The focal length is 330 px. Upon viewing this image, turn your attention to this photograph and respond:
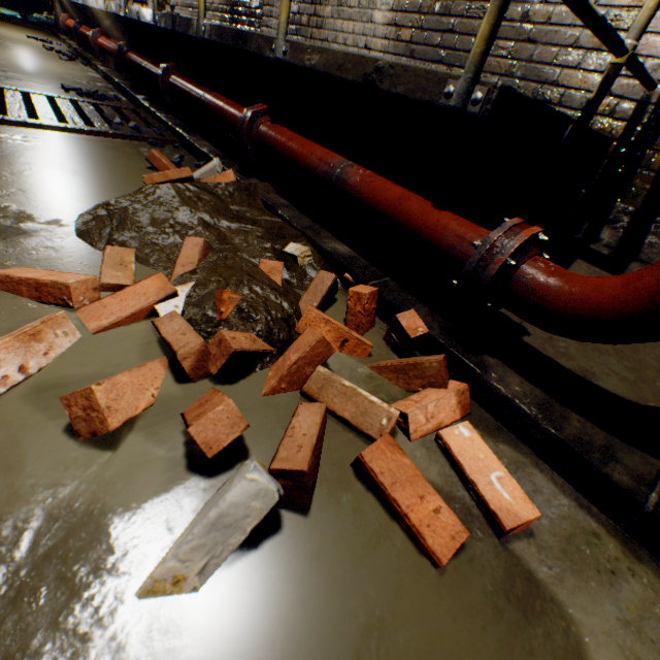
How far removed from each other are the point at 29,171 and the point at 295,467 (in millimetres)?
2484

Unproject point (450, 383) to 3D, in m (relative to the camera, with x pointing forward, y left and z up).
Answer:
(1.26, -0.46, -0.20)

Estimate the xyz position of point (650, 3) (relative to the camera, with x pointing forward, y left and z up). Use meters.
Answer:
(1.30, -1.26, 1.28)

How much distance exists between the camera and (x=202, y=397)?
1008 millimetres

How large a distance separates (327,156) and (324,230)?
0.41m

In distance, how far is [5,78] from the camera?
3781 mm

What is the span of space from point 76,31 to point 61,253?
883cm

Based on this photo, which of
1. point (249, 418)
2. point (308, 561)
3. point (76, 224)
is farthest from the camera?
point (76, 224)

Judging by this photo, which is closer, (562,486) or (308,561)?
(308,561)

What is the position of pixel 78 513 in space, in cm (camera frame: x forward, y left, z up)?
(72, 55, -40)

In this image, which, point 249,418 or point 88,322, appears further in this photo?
point 88,322

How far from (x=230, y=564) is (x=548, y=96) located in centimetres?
292

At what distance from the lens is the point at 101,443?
843mm

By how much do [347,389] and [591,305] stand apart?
803 millimetres

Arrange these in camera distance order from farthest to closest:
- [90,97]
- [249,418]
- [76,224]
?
[90,97] > [76,224] > [249,418]

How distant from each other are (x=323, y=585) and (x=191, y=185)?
216cm

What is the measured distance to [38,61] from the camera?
530cm

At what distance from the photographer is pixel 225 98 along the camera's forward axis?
275 cm

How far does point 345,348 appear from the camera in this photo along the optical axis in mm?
1359

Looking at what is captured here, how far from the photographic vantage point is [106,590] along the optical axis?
0.63 m

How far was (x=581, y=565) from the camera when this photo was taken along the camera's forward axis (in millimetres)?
896

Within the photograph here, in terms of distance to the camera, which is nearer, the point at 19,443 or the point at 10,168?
the point at 19,443

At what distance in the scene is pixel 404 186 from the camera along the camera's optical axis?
1.72m
